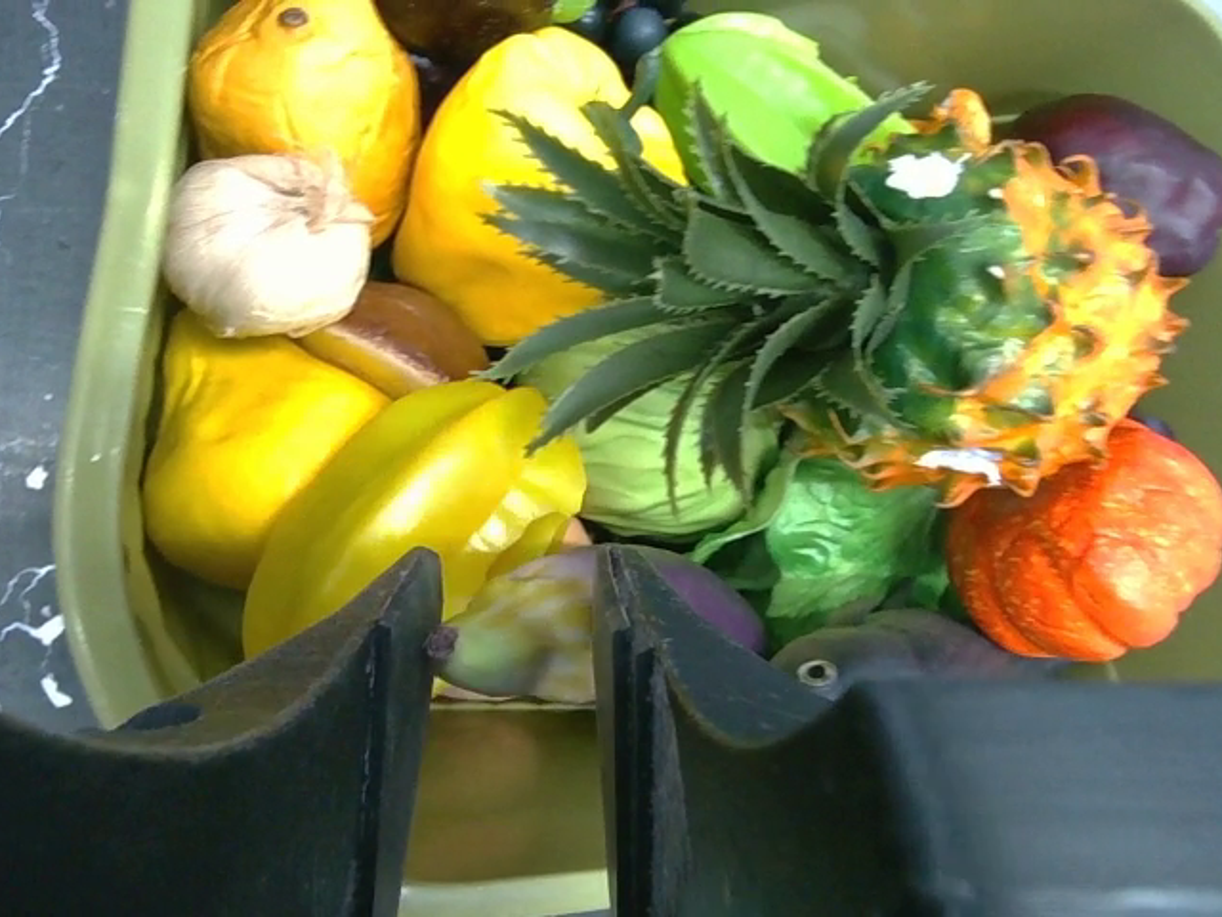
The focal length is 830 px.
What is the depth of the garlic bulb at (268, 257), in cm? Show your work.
Physical size ≈ 4.1 cm
Edge pixels: (268, 155), (268, 335)
Size in the image = 335 − 155 = 180 px
Depth = focal length × physical size / size in the image = 830 × 4.1 / 180 = 18.9 cm
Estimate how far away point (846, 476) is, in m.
0.27
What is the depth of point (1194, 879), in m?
0.03
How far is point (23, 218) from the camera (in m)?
0.26
